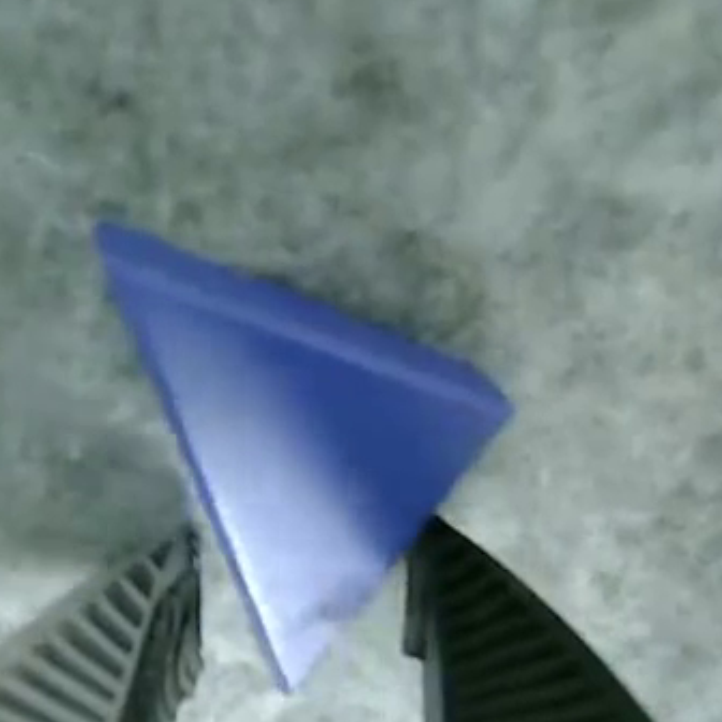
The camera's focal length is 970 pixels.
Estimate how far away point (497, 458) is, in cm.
12.7
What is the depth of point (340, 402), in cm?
10.4
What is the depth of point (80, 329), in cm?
10.7
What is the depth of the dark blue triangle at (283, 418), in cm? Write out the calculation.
Actual span ≈ 3.1 cm
Edge pixels: (188, 459), (439, 352)
Span in pixels = √((439 - 188)² + (459 - 352)²) = 273 px
Distance from the camera = focal length × actual span / span in pixels = 970 × 3.1 / 273 = 11.0 cm
